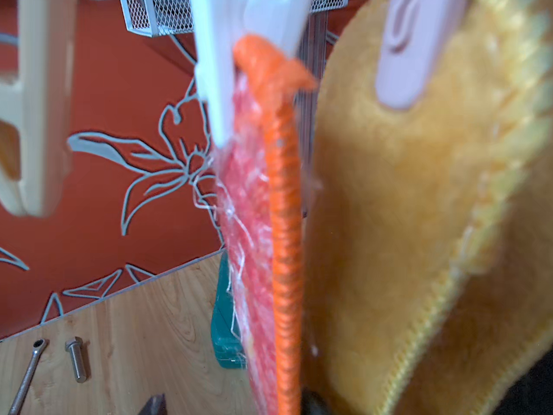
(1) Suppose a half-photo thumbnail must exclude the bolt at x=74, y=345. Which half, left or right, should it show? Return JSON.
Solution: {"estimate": "right"}
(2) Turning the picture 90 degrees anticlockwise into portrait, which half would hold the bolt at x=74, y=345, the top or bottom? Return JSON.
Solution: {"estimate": "bottom"}
